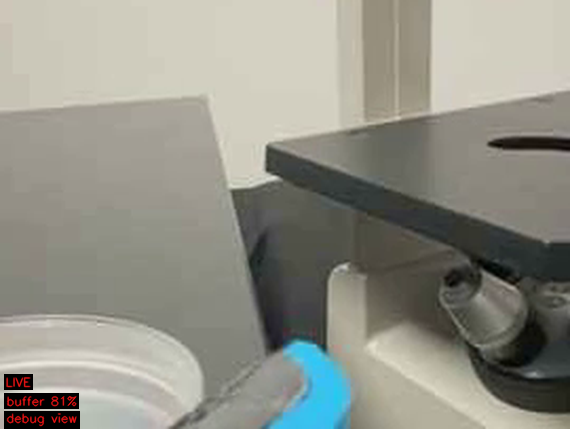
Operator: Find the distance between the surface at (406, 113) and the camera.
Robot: 445 mm
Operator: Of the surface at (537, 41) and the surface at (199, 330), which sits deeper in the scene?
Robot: the surface at (537, 41)
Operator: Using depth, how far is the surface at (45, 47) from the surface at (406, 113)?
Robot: 612 mm
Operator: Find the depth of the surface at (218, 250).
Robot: 328 mm
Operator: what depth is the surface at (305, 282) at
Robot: 645 mm
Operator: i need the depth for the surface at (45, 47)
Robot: 962 mm
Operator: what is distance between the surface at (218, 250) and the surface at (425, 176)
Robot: 77 mm
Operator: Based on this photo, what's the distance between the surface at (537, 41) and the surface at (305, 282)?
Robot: 430 mm
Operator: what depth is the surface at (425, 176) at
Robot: 313 mm
